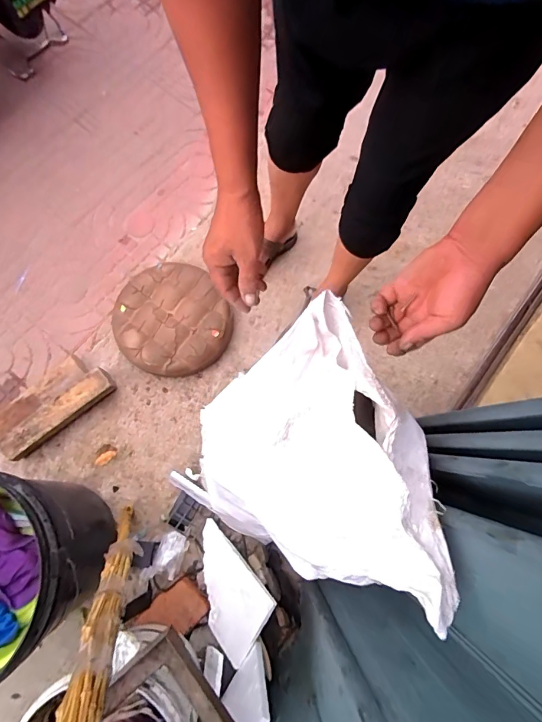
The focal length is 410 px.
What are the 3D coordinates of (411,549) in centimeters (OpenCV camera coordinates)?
(16.8, 22.6, 48.7)

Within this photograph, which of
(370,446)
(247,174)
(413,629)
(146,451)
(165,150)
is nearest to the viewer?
(247,174)

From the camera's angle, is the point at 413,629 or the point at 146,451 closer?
the point at 413,629

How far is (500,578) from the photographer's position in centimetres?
50.9

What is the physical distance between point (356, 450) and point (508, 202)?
1.063 feet

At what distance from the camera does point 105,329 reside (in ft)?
4.038

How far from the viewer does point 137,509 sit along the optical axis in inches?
42.17

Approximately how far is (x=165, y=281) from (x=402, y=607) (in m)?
0.949

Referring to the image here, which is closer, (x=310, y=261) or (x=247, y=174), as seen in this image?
(x=247, y=174)

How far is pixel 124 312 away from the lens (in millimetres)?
1132

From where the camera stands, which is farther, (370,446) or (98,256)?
(98,256)

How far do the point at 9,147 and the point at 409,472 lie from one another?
1.641 meters

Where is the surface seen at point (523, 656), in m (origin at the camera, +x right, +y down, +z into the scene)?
(0.272, 0.319, 0.439)

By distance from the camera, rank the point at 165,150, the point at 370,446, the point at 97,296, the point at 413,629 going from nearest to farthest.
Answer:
the point at 370,446 < the point at 413,629 < the point at 97,296 < the point at 165,150

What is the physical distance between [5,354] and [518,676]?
1.345m

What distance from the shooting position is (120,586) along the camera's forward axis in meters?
0.668

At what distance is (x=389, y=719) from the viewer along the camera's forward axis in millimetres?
431

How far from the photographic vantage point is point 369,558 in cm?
51.4

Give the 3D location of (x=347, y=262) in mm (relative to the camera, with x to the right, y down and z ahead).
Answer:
(183, -235, 974)

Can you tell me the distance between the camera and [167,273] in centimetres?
116.3

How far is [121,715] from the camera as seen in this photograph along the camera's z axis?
2.083 feet

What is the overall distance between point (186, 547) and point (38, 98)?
1.606 metres

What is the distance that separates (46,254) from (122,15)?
3.524 ft
